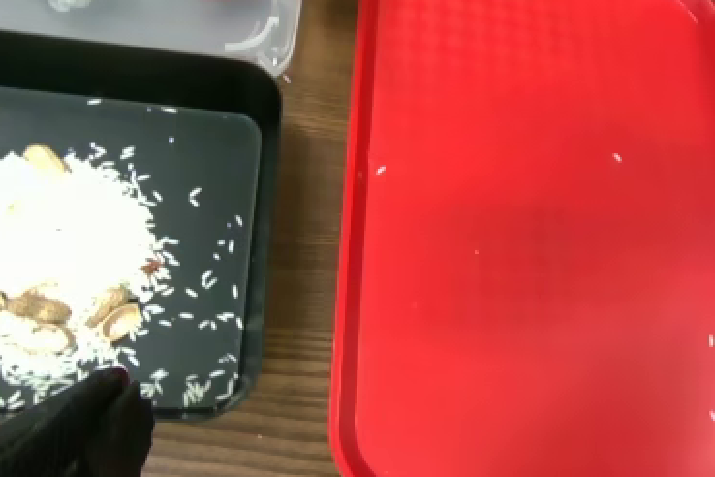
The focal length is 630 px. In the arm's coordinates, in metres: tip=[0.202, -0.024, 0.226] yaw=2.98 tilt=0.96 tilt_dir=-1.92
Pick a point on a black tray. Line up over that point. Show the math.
Black tray: at (31, 76)
Spot straight below the gripper: (310, 471)
Offset right in the image ≈ -0.169 m
Offset up in the image ≈ 0.185 m
Image right, in the arm's axes = (cos(yaw), sin(yaw)) = (cos(2.98), sin(2.98)) = (-0.987, 0.161)
Image up, in the arm's axes = (-sin(yaw), cos(yaw)) = (-0.161, -0.987)
Move = offset right * image right + offset up * image up = -0.169 * (-0.987, 0.161) + 0.185 * (-0.161, -0.987) = (0.137, -0.210) m
New position = tip + move = (0.202, -0.024) + (0.137, -0.210) = (0.339, -0.234) m
Length of the move = sqrt(0.137^2 + (-0.210)^2) = 0.251 m
Already lined up (within 0.02 m)? 0.251 >= 0.02, so no
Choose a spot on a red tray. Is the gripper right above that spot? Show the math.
Red tray: at (566, 309)
Spot straight below the gripper: (310, 471)
Offset right in the image ≈ 0.140 m
Offset up in the image ≈ 0.091 m
Image right, in the arm's axes = (cos(yaw), sin(yaw)) = (cos(2.98), sin(2.98)) = (-0.987, 0.161)
Image up, in the arm's axes = (-sin(yaw), cos(yaw)) = (-0.161, -0.987)
Move = offset right * image right + offset up * image up = 0.140 * (-0.987, 0.161) + 0.091 * (-0.161, -0.987) = (-0.153, -0.067) m
New position = tip + move = (0.202, -0.024) + (-0.153, -0.067) = (0.049, -0.091) m
Length of the move = sqrt((-0.153)^2 + (-0.067)^2) = 0.167 m
Lined up (within 0.02 m)? 0.167 >= 0.02, so no
